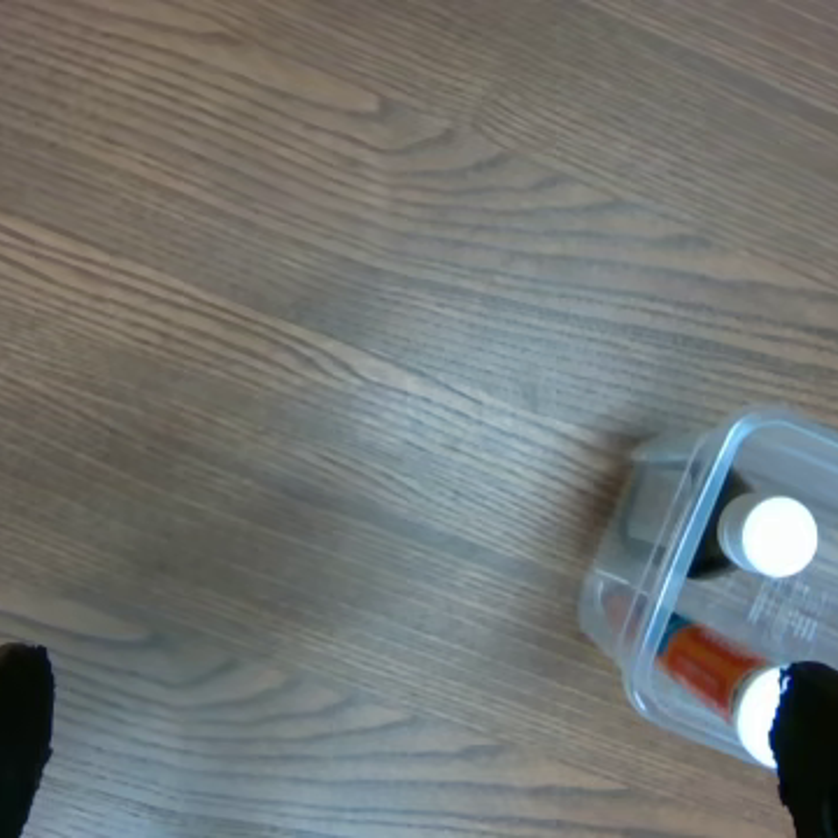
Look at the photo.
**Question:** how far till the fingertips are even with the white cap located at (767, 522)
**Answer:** That'd be 6.4 inches.

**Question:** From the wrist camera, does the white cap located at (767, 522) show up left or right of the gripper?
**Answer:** Right, no doubt.

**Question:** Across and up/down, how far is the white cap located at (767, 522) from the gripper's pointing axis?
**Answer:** Move 5.2 inches to the right and 3.3 inches down.

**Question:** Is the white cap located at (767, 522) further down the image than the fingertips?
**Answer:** No.

